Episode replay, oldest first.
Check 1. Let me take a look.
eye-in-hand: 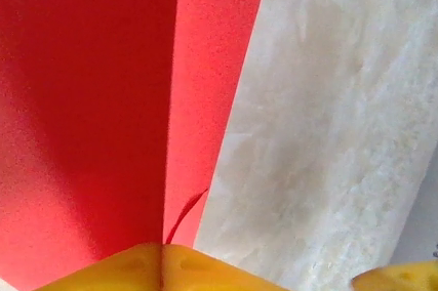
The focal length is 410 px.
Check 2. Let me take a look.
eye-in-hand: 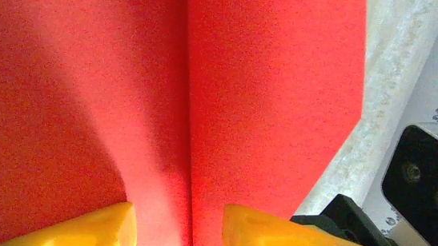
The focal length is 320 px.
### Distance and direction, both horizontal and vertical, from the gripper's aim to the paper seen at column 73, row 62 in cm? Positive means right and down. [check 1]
-2.2, -4.1

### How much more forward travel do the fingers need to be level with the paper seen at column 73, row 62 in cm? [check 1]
2.4

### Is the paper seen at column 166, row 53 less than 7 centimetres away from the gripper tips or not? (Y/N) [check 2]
Y

